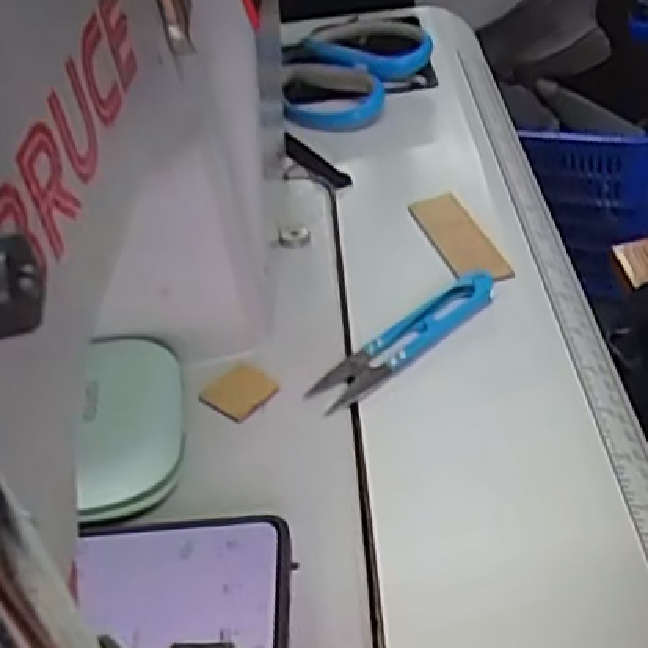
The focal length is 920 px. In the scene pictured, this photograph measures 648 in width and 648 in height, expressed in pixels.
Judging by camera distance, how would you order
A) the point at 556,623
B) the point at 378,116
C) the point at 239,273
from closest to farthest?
the point at 556,623 → the point at 239,273 → the point at 378,116

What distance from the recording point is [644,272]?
36.24 inches

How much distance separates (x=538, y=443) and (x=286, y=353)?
0.121 metres

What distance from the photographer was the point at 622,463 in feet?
1.135

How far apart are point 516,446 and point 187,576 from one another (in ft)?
0.427

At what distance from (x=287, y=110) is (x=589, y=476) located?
33.0 cm

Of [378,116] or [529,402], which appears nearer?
[529,402]

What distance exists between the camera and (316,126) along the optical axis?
0.561 metres

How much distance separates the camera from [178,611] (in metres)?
0.307

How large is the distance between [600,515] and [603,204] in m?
1.208

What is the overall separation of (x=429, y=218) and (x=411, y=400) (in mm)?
118

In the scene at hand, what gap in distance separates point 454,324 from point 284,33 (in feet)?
0.999

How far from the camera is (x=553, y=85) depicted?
1.560m

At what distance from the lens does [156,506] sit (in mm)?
339

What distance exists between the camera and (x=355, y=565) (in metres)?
0.324

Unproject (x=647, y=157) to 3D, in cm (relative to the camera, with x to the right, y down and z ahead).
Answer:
(52.2, -26.9, 146.6)

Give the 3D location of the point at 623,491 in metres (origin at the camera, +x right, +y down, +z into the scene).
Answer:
(0.111, 0.062, 0.333)

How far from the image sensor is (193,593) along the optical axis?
0.310 meters

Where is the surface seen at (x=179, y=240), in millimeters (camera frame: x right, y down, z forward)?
(-56, -33, 369)

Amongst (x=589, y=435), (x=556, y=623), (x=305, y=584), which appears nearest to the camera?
(x=556, y=623)

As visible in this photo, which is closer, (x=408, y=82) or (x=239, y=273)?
(x=239, y=273)

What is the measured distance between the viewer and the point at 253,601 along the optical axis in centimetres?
30.0

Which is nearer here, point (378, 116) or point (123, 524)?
point (123, 524)
